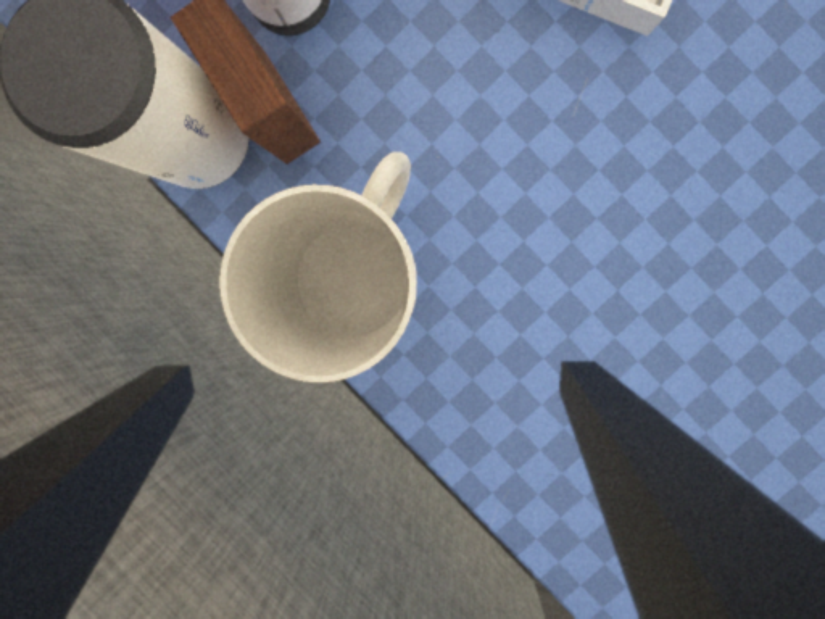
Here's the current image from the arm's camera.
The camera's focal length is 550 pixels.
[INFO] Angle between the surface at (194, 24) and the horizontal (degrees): 0 degrees
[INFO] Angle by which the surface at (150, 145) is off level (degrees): 90 degrees
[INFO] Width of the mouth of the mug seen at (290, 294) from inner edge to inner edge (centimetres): 8.0 cm
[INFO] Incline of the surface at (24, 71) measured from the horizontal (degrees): 0 degrees
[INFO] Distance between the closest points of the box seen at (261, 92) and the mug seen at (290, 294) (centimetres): 4.0 cm
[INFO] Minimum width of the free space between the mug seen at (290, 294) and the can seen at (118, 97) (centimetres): 5.6 cm
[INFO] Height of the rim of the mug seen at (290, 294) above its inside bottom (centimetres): 10.1 cm
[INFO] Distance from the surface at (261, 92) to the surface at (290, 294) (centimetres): 11.5 cm
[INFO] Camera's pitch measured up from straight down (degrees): 5 degrees
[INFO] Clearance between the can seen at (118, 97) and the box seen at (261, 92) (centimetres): 0.4 cm
